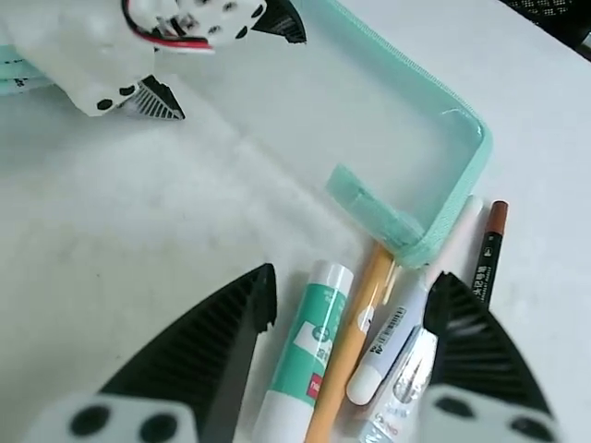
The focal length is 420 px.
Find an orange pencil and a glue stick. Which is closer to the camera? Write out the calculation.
Orange pencil: at (362, 313), depth ~ 19.4 cm
Glue stick: at (314, 341), depth ~ 17.2 cm
Depths: 17.2 < 19.4
Closer to the camera: glue stick
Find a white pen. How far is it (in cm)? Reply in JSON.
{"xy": [388, 331], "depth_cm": 19.3}
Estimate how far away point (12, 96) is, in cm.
19.7
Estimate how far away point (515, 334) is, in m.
0.23
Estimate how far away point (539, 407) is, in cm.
7.9
